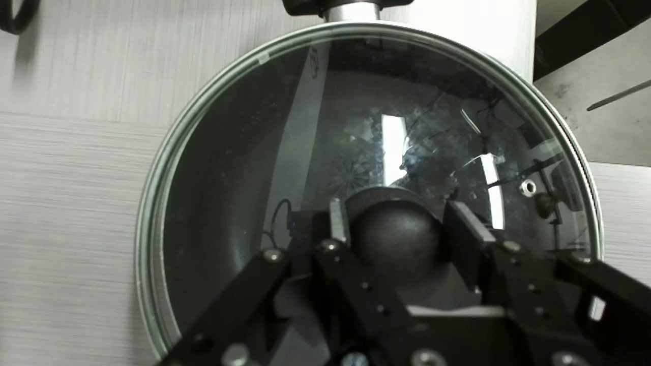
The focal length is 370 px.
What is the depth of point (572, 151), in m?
0.201
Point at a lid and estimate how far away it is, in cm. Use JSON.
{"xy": [358, 107], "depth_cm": 21.0}
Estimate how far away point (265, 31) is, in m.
0.318
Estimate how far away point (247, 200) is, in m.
0.211
